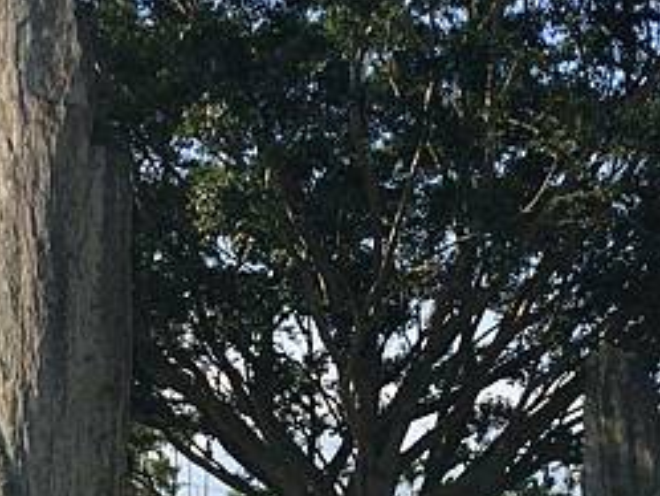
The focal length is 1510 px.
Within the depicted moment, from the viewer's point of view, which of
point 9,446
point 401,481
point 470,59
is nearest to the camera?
point 9,446

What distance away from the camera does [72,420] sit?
403 inches

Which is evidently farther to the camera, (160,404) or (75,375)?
(160,404)

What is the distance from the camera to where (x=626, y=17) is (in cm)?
2081

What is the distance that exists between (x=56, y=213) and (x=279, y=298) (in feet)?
40.8

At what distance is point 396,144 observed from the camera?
20.2 m

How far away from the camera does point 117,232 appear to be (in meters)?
10.8

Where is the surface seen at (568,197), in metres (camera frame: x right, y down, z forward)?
(3.12, -0.66, 19.77)

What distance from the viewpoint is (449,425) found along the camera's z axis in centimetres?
2353

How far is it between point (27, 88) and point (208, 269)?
10.8 meters

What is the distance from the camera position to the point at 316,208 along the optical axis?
20091mm

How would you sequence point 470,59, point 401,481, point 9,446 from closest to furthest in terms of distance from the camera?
point 9,446 → point 470,59 → point 401,481

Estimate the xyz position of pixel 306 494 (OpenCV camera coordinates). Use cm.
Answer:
(-37, 378, 2302)

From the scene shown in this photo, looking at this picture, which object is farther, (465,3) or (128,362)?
(465,3)

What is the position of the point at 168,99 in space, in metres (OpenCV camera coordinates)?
(-2.03, -1.86, 18.88)

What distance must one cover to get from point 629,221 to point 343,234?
3.94m

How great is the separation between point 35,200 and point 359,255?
11.5 m

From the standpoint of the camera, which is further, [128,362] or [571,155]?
[571,155]

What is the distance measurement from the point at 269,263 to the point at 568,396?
17.4 ft

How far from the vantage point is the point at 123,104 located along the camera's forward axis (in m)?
19.1

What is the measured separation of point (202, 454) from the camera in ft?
81.9

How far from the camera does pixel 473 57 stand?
1885 cm

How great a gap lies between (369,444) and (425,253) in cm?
322
